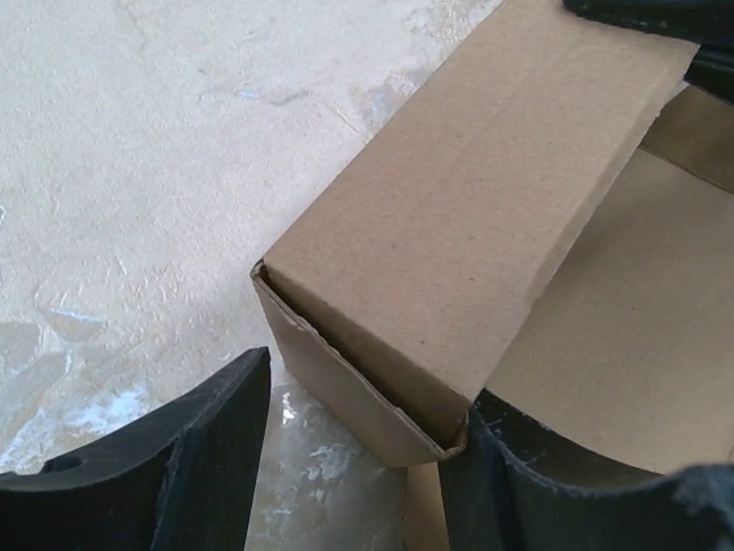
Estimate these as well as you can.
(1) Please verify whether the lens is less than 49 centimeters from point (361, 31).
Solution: yes
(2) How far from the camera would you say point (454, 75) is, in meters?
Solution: Estimated at 0.116 meters.
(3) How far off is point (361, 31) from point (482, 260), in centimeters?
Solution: Close to 18.9 centimeters.
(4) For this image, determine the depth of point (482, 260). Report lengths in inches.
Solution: The depth is 3.8 inches.
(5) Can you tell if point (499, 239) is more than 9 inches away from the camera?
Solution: no
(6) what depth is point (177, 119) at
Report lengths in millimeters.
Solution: 217 millimeters or so.
